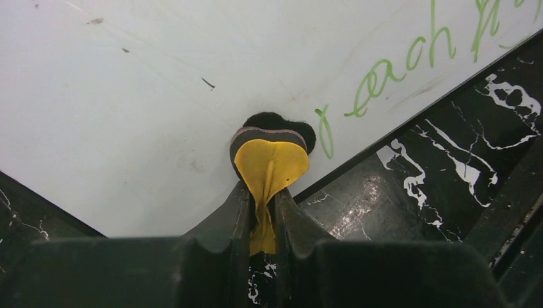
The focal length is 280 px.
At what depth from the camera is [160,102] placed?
12.4 centimetres

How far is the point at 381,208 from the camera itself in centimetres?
19.5

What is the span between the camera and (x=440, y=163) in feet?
0.667

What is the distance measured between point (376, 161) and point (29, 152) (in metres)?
0.205

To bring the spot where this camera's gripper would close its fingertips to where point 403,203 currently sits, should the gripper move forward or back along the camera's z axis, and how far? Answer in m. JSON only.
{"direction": "forward", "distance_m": 0.047}

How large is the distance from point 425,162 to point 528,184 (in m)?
0.078

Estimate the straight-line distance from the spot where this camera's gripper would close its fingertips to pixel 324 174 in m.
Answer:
0.036

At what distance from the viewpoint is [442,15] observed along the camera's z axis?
0.121 metres

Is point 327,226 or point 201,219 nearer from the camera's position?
point 201,219

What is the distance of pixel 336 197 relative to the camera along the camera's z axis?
0.644 ft

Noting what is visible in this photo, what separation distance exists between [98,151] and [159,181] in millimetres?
32

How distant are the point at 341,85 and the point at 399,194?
10.9 cm

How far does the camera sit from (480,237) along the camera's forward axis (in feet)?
0.631

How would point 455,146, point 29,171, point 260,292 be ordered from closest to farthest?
point 29,171 < point 260,292 < point 455,146

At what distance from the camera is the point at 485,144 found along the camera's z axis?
207 millimetres

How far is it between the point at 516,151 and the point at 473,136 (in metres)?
0.034

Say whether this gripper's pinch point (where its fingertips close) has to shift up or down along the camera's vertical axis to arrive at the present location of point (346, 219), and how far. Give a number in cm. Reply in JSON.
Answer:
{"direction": "down", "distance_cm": 2.6}

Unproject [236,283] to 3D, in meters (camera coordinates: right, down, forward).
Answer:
(-0.008, 0.033, 0.071)

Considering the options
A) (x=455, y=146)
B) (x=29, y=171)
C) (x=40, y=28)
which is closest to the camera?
(x=40, y=28)

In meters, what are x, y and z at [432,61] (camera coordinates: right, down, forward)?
(0.079, -0.045, 0.131)

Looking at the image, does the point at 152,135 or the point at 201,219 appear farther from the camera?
the point at 201,219

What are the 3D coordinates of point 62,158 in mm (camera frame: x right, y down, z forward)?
(-97, 1, 130)

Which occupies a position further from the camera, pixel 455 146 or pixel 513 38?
pixel 455 146

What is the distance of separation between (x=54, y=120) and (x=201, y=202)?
0.256 feet

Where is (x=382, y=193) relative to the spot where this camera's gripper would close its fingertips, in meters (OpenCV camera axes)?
(0.085, 0.009, 0.048)

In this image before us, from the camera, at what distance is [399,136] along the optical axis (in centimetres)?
20.7

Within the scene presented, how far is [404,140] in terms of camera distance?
0.678 ft
